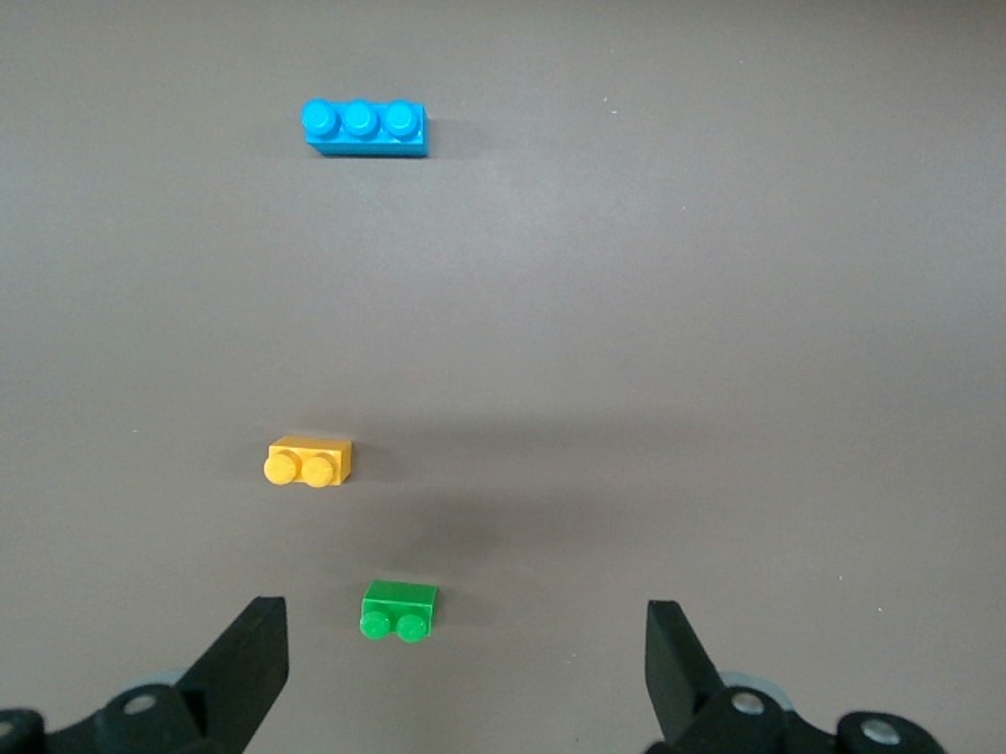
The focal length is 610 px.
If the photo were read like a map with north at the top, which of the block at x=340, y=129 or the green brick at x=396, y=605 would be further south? The green brick.
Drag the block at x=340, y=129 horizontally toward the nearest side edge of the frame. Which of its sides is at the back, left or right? Right.
